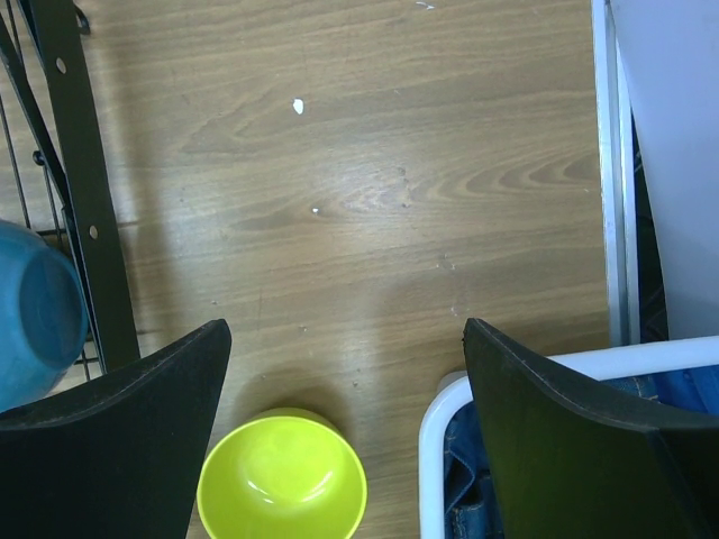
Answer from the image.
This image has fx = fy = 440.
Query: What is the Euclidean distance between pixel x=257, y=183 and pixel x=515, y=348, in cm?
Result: 25.0 centimetres
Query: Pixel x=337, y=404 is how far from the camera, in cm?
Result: 34.3 centimetres
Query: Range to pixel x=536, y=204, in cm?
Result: 33.7 centimetres
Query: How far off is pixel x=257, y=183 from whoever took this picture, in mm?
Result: 317 millimetres
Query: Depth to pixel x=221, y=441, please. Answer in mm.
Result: 286 millimetres
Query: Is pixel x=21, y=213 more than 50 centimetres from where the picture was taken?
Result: Nope
